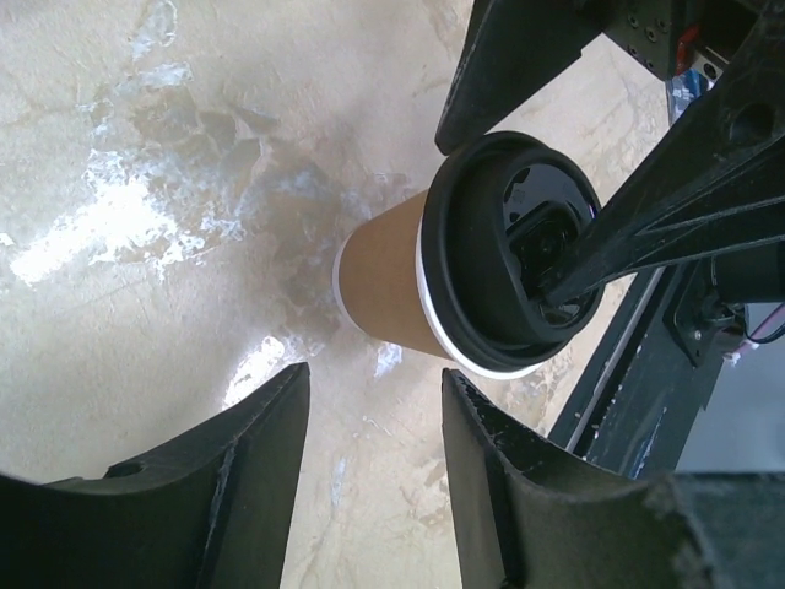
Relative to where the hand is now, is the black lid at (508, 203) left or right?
Right!
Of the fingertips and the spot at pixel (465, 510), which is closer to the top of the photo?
The fingertips.
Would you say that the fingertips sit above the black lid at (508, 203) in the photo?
No.
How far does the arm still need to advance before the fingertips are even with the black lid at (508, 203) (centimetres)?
Approx. 5.0 cm.
